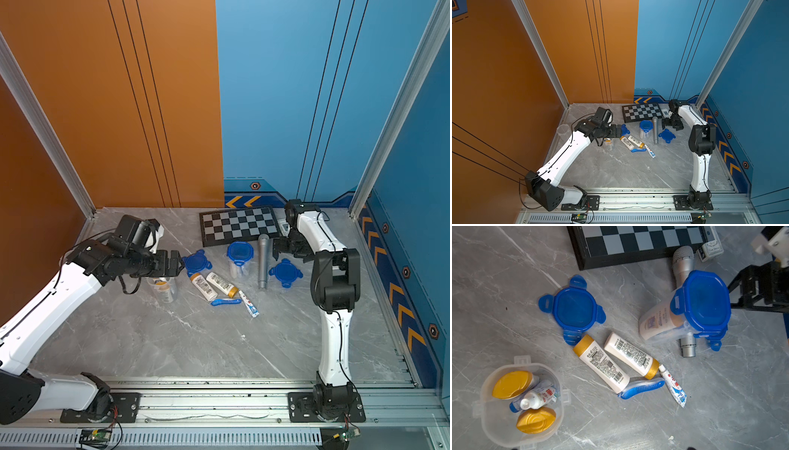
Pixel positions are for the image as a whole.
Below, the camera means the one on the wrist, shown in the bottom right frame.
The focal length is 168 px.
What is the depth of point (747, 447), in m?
0.432
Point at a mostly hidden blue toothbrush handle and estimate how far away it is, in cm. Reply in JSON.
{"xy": [513, 407], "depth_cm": 19.1}
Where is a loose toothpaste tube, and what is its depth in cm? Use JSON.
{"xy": [674, 387], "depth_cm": 36.5}
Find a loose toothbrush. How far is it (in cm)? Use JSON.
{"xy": [641, 388], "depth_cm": 34.3}
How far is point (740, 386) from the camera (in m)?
0.443
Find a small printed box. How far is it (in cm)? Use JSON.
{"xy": [710, 243], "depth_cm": 42.7}
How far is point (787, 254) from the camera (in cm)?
29.3
